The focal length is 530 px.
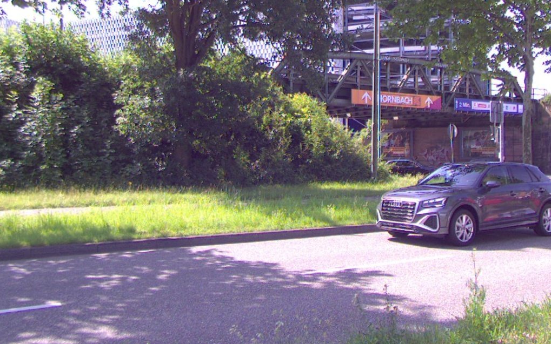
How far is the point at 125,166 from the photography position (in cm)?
2126

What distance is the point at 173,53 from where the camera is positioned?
2216cm

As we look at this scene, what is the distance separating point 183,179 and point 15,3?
12788mm

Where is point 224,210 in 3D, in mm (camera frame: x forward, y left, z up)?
(11639, 1113, -792)

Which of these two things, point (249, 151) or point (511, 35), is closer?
point (511, 35)

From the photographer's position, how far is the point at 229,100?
70.8 feet

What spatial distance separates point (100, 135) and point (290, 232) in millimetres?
14245

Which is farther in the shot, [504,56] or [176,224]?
[504,56]

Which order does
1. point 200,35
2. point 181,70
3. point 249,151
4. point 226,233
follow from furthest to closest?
point 249,151, point 200,35, point 181,70, point 226,233

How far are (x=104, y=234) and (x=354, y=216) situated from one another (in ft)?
17.8

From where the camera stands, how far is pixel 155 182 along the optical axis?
2145 cm

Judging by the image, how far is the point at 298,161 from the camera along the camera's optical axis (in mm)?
25394

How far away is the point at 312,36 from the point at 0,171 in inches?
530

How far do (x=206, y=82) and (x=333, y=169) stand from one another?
755 centimetres

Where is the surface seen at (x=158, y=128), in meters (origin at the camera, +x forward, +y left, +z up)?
(21.27, 4.72, 1.69)

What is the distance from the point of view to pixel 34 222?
969 centimetres

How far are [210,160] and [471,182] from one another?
15065 mm

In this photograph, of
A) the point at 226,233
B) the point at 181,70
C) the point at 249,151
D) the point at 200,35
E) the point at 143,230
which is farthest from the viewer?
the point at 249,151

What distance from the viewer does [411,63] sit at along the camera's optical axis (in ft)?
136

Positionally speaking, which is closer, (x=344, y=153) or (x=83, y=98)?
(x=83, y=98)

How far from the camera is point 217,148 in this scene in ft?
76.6

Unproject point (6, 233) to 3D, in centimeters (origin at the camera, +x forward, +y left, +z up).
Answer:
(875, 441, -96)

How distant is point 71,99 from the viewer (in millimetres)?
25215
